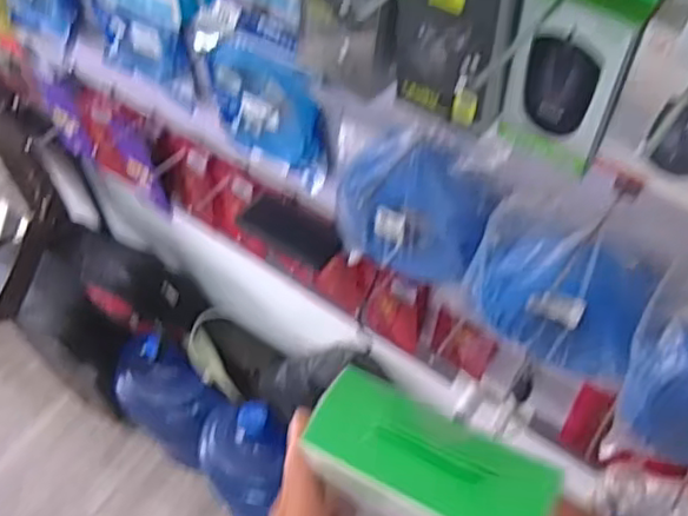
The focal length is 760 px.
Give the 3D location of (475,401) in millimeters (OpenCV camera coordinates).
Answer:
(183, 199, 1056)

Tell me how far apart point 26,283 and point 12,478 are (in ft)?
2.00

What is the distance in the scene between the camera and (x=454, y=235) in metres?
0.74

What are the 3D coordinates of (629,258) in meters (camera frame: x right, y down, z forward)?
(0.248, 0.000, 0.660)

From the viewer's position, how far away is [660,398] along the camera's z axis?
2.161 ft

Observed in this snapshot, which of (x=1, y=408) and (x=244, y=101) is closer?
(x=244, y=101)

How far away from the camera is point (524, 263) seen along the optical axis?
696 mm

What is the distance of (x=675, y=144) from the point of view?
0.51 meters

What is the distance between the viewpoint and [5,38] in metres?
1.16

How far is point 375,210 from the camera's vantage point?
2.581 ft

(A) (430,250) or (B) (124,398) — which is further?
(B) (124,398)

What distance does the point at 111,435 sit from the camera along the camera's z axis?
1882 mm

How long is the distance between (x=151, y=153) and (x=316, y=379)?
480 millimetres

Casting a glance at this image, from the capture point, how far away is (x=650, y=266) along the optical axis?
655mm

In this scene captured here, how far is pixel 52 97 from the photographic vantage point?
1.20m

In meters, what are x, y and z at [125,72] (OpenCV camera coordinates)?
(-0.294, -0.250, 1.022)

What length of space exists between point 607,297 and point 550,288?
1.93 inches

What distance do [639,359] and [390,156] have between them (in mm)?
291

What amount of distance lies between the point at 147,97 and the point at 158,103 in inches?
0.72

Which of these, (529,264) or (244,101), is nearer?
(529,264)

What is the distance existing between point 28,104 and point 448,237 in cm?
81.8

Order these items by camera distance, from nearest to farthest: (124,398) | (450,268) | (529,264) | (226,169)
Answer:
(529,264)
(450,268)
(226,169)
(124,398)

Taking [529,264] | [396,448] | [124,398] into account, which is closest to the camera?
[396,448]
